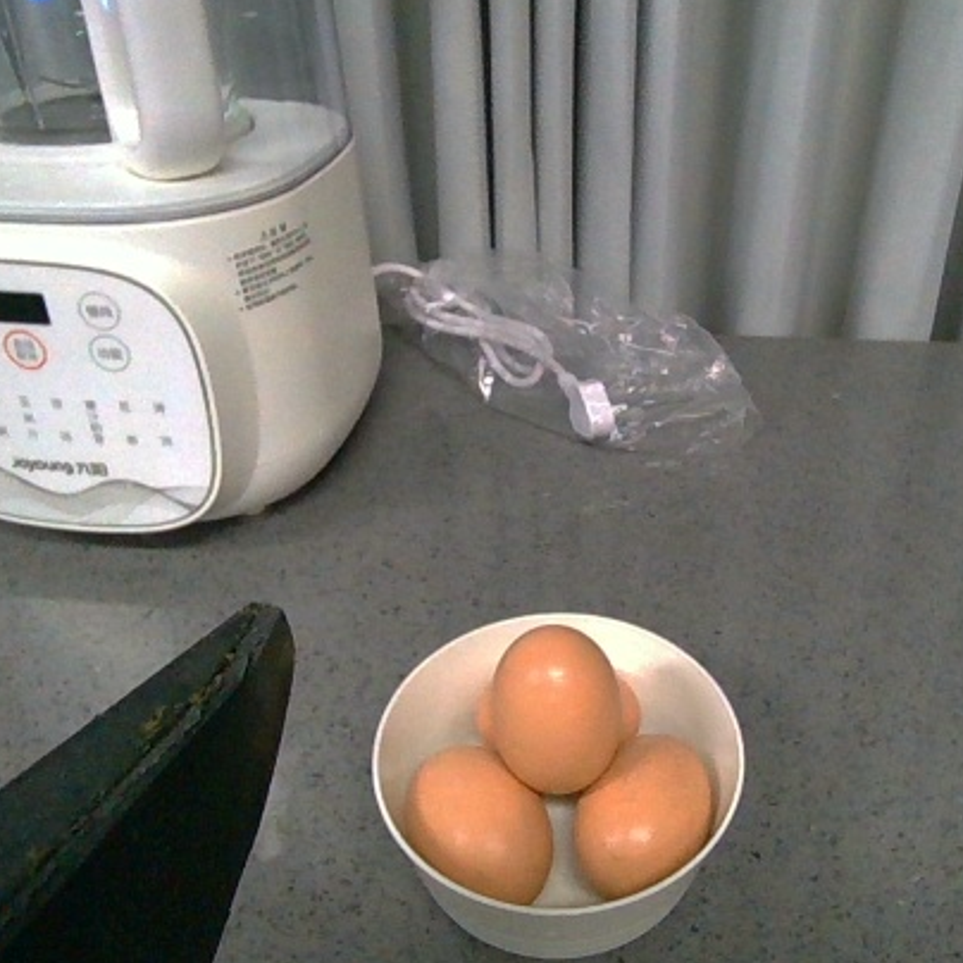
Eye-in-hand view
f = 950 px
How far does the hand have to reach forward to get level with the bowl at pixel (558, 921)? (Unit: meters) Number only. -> 0.079
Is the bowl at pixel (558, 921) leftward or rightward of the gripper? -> left
